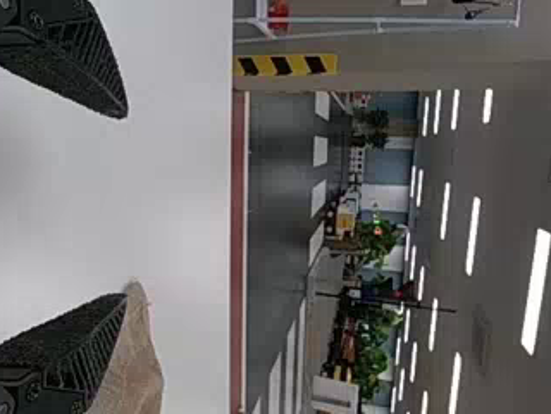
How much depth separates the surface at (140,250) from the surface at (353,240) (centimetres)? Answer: 881.4
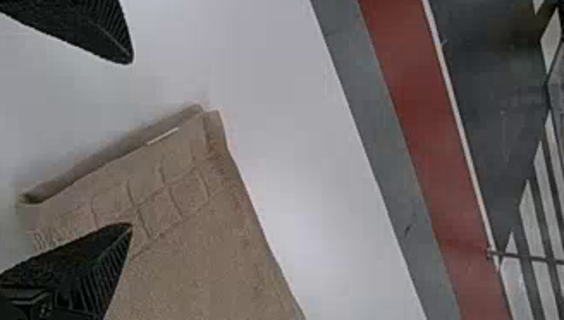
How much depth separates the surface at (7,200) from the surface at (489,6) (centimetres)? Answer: 342.7
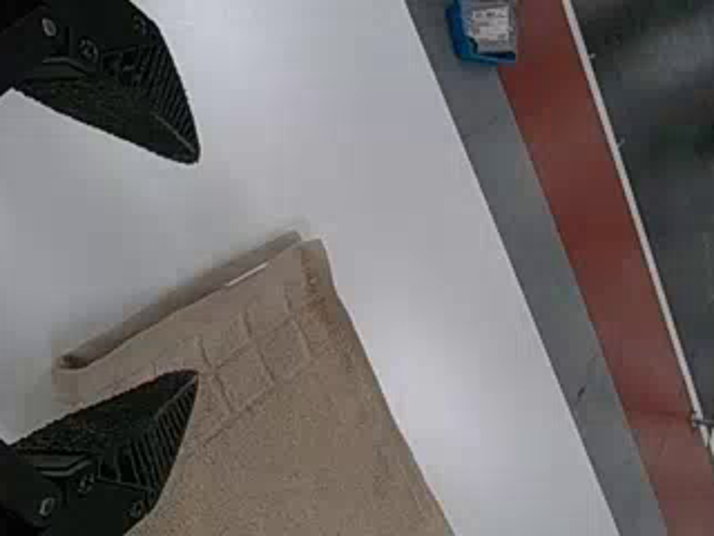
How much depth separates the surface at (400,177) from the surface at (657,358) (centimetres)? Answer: 228.3
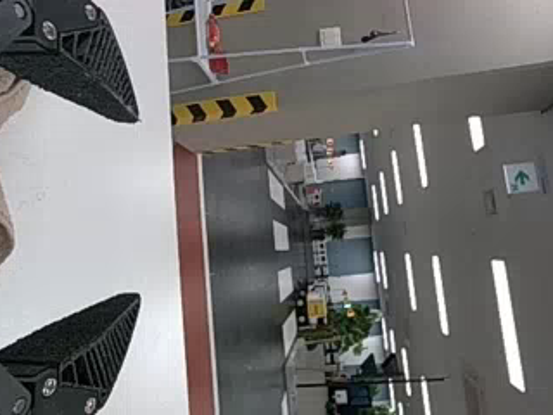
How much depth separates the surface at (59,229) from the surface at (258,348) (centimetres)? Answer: 412.0
